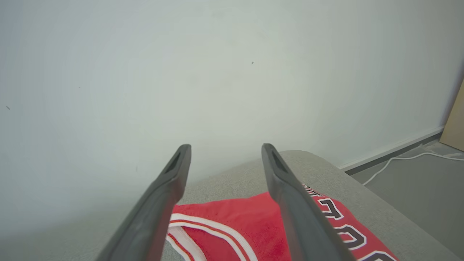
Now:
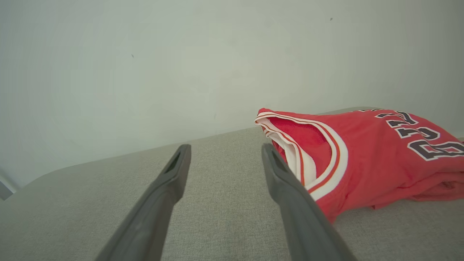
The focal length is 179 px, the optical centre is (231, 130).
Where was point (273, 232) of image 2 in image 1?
out of view
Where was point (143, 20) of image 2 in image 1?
[33, 61]
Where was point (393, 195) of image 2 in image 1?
out of view
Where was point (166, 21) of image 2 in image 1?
[66, 61]
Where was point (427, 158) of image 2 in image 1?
out of view
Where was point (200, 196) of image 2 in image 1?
out of view
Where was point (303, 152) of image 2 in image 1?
out of view
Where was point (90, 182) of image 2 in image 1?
out of view
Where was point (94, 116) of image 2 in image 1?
out of view
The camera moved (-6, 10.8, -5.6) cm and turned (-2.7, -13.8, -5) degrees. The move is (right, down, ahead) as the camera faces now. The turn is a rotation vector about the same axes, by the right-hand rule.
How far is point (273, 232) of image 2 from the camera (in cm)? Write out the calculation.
In image 1: out of view, so can't triangulate
Depth ≈ 19.8 cm
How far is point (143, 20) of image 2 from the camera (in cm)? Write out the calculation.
In image 1: (33, 61)
Lens distortion: too large to triangulate
Depth ≈ 47.9 cm
